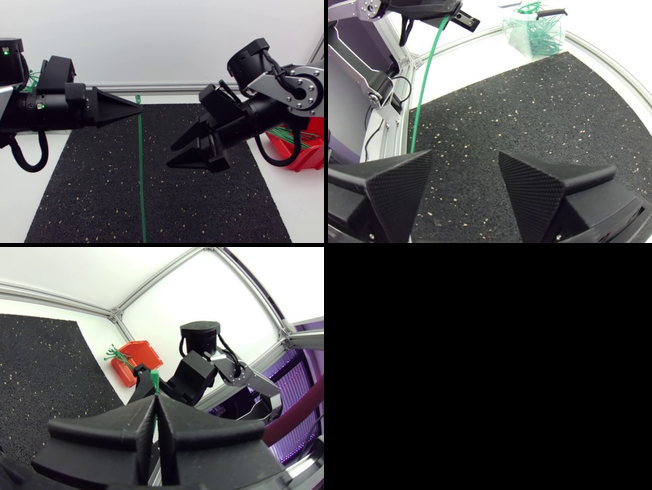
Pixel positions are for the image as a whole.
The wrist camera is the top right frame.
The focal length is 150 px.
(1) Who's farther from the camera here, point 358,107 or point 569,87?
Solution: Point 358,107 is further.
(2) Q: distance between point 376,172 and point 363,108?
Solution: Around 1929 mm.
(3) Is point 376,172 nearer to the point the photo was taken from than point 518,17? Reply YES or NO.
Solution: YES
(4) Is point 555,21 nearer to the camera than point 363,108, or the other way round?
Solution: Point 555,21, it seems.
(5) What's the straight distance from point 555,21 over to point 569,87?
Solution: The distance is about 214 mm.
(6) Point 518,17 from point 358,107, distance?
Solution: About 1810 mm, straight-line.
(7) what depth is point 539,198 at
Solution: The camera is 66 mm from point 539,198.
